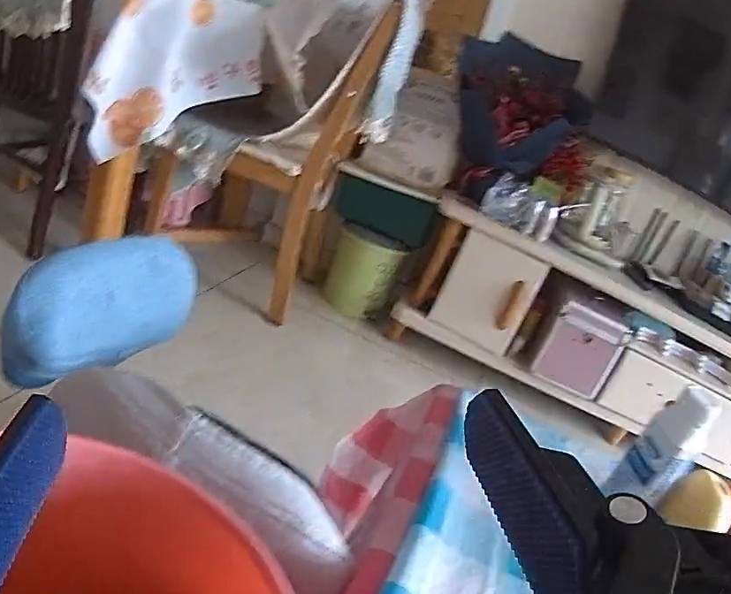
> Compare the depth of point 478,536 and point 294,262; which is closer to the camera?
point 478,536
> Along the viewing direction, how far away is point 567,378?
approx. 4.7 ft
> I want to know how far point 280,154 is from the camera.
approx. 4.2 ft
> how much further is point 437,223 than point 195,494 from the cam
approx. 4.3 ft
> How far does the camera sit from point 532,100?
approx. 4.6 ft
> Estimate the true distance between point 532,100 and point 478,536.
approx. 4.4 ft
